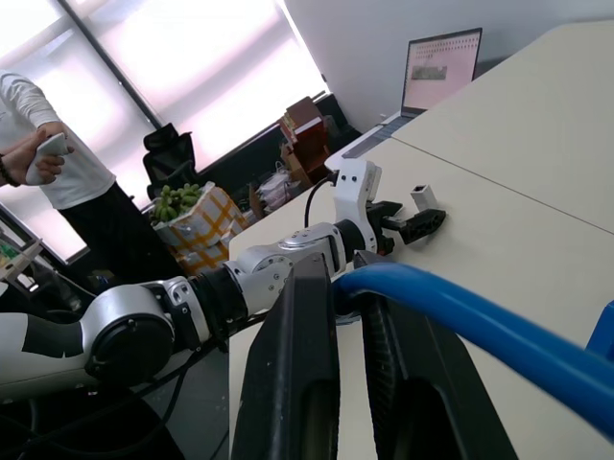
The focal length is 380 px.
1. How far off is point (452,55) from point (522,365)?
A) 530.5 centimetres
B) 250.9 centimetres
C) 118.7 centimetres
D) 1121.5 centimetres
C
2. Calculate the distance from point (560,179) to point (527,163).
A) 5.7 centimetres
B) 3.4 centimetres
A
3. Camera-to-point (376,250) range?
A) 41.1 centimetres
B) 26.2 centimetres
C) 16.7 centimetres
A
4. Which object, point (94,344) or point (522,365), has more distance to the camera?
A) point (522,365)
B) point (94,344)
B
